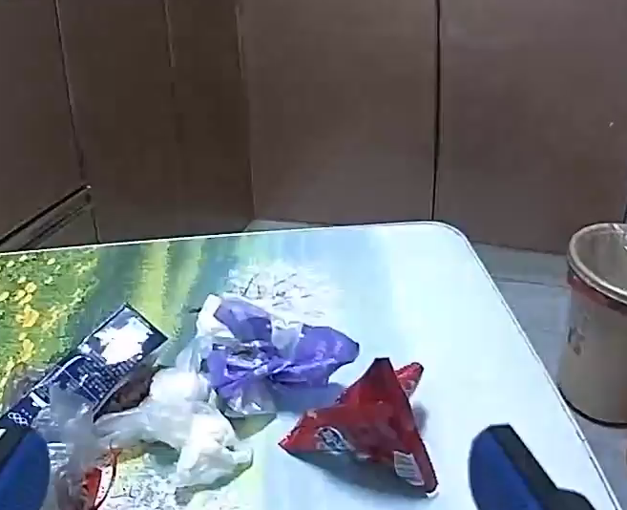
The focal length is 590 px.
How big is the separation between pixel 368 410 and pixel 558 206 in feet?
3.62

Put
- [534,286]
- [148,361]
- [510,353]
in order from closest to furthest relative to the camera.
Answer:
[148,361] < [510,353] < [534,286]

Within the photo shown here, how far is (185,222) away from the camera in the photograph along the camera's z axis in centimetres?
115.6

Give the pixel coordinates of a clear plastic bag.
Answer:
(188,422)

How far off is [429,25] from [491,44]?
0.13m

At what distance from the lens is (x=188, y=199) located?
3.790ft

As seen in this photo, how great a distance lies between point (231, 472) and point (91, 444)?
0.310 ft

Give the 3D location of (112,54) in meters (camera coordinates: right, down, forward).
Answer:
(-0.313, -0.319, 0.851)

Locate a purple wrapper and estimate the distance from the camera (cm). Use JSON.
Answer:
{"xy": [269, 355], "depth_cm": 36.2}

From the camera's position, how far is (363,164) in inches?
53.02

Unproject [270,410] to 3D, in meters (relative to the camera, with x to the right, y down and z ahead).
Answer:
(-0.026, 0.097, 0.357)

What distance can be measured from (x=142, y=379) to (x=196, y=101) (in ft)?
2.89

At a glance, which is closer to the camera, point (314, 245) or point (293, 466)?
point (293, 466)

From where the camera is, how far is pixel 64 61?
0.75m

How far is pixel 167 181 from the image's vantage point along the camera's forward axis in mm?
1075

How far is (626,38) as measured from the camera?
1025 mm

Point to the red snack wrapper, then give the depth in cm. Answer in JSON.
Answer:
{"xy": [369, 427], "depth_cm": 29.6}

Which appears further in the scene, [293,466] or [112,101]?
[112,101]

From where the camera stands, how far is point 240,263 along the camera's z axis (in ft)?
1.75

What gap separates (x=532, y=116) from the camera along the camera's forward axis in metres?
1.17
